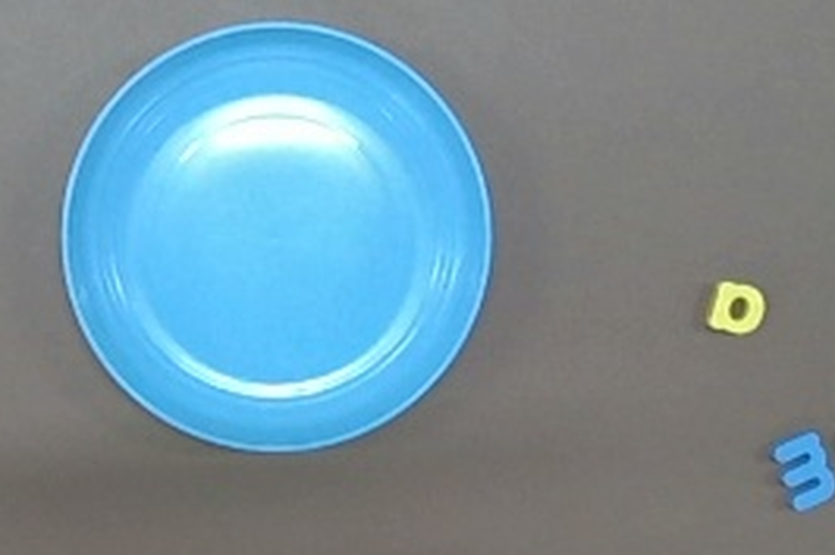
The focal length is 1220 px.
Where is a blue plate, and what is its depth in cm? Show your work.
Position in the image: (280, 214)
Edge pixels: (64, 236), (491, 236)
Apparent size = 491 - 64 = 427 px
Real size ≈ 19.6 cm
Depth = focal length · real size / apparent size = 1220 · 19.6 / 427 = 56.0 cm
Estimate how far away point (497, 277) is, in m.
0.590
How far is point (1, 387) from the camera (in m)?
0.587
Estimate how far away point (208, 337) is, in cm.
58.0
